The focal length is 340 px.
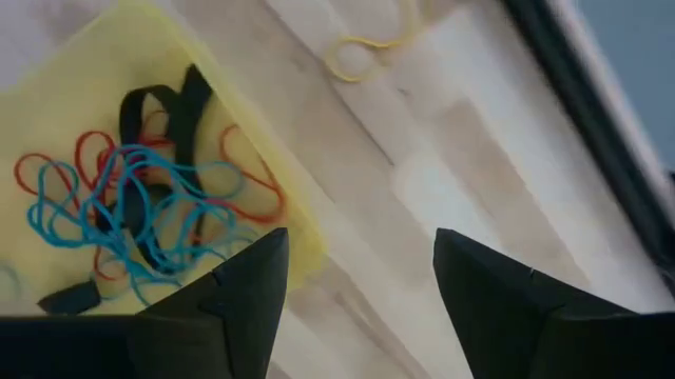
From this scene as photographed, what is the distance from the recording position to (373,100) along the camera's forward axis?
25.8 cm

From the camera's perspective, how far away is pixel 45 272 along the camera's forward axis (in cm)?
28.0

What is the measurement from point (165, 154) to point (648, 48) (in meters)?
0.369

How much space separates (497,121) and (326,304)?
20.4 centimetres

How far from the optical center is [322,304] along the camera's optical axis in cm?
29.6

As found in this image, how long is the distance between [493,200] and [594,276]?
11.9 centimetres

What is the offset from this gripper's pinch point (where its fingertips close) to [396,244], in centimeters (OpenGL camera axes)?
(4.0, -2.8, -17.6)

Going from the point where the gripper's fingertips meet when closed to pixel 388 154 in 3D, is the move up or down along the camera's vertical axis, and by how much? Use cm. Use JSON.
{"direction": "up", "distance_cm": 4.6}

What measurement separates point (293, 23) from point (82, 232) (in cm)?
22.9

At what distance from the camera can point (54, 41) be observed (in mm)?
242

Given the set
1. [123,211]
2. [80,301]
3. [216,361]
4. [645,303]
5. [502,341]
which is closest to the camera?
[216,361]

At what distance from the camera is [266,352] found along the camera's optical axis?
3.18 inches

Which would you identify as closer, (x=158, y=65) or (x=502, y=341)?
(x=502, y=341)

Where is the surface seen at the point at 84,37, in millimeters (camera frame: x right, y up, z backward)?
(-178, 108, -242)

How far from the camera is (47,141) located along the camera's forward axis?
256 mm

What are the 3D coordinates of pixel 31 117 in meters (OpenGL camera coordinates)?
(-0.226, 0.053, -0.253)

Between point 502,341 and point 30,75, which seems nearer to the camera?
point 502,341

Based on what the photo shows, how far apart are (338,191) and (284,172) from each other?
45mm

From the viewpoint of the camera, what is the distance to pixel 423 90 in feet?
0.843

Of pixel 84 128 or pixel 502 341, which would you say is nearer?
pixel 502 341

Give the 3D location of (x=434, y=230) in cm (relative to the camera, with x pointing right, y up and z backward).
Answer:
(8.1, -3.4, -28.3)

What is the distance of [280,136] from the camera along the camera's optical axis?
26.1cm

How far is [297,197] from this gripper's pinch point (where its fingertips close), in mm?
168

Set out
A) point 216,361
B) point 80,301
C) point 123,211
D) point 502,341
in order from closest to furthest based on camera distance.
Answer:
1. point 216,361
2. point 502,341
3. point 123,211
4. point 80,301

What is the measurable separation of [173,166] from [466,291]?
224 mm

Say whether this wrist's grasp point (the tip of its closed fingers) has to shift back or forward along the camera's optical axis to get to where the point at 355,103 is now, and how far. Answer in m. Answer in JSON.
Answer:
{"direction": "forward", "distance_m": 0.149}

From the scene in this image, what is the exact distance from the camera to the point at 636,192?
264 millimetres
